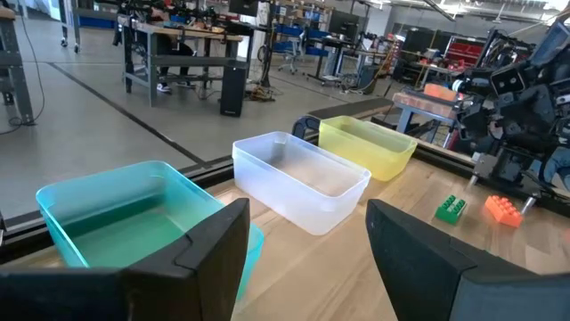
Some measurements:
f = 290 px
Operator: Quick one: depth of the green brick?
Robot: Estimated at 46.8 centimeters.
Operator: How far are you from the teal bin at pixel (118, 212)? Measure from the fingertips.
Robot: I estimate 29.7 centimeters.
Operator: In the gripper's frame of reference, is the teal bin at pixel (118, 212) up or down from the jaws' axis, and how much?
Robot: It's 10.8 centimeters down.
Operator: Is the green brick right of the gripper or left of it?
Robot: Confirmed: right.
